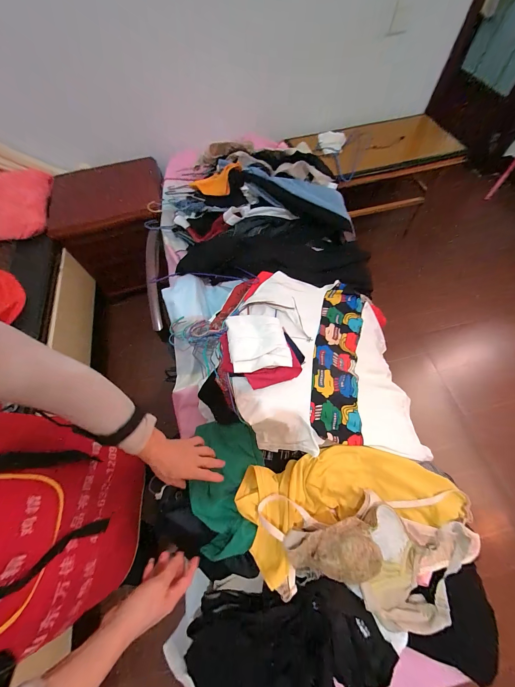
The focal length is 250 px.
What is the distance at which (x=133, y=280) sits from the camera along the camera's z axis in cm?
122.8

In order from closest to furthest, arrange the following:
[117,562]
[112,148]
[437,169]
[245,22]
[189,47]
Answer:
[245,22] → [189,47] → [117,562] → [112,148] → [437,169]

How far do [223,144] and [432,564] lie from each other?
1342mm

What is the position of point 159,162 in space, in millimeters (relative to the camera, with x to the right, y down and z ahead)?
(-429, -791, 1091)

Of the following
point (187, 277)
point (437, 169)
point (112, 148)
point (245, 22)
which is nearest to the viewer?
point (245, 22)

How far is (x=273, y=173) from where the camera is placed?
863 millimetres

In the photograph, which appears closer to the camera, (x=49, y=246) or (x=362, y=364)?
(x=362, y=364)

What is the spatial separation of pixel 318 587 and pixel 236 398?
14.17 inches

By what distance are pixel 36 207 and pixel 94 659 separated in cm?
140.5

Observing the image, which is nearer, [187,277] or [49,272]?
[187,277]

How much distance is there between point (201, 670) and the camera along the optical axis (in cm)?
43.6

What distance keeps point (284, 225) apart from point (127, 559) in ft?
3.42

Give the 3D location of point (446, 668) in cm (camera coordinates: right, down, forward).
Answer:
(37.0, 63.6, 48.8)

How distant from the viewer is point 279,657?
1.317ft

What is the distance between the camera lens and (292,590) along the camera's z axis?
0.40 metres

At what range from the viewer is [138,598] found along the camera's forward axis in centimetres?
32.5

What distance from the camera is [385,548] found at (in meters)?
0.46

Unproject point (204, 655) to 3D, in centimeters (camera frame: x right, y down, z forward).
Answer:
(-9.3, 54.4, 43.6)

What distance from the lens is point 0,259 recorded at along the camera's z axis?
40.15 inches

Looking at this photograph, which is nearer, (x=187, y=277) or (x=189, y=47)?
(x=189, y=47)

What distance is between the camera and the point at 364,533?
41.6 centimetres

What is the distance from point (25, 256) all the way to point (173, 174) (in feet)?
2.34

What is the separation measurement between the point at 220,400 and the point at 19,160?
1.34 metres
